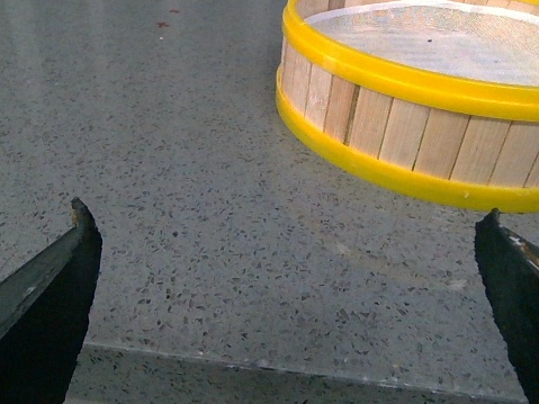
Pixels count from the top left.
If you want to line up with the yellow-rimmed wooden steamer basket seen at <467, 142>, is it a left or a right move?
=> right
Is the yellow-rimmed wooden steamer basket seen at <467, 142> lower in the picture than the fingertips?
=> no
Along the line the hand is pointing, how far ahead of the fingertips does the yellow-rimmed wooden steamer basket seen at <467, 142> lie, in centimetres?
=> 10.3
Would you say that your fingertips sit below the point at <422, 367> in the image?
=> no
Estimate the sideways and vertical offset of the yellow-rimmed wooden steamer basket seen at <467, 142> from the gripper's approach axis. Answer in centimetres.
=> right by 9.6 / down by 3.6
